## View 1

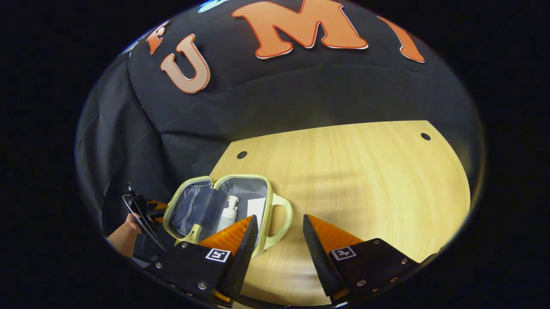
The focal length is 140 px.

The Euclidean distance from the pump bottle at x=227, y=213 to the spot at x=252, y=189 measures 122 mm.
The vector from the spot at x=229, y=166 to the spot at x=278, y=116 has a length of 330 mm.
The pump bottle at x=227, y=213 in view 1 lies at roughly 348 mm from the camera.
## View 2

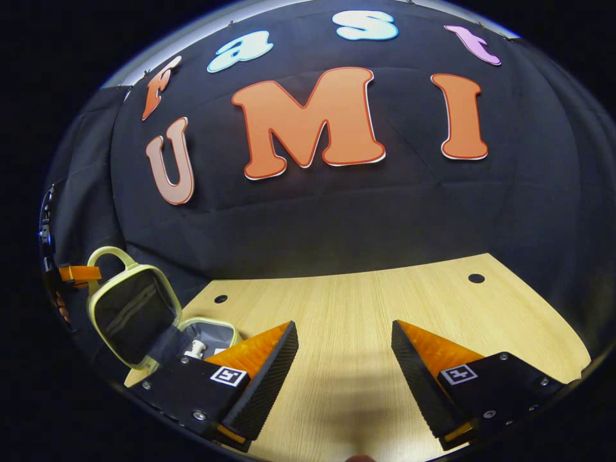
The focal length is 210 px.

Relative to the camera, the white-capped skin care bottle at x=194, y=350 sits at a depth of 365 mm.
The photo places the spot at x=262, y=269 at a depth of 681 mm.
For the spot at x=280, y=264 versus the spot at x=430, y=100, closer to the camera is the spot at x=430, y=100.
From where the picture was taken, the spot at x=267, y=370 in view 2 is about 81 mm away.
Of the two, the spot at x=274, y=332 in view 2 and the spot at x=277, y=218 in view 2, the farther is the spot at x=277, y=218 in view 2.
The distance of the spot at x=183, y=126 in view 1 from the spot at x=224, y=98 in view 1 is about 360 mm.
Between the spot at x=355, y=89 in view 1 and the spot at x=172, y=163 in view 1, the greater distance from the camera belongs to the spot at x=172, y=163 in view 1.
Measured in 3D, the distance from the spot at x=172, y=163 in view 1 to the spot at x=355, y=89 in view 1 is 1048 mm.
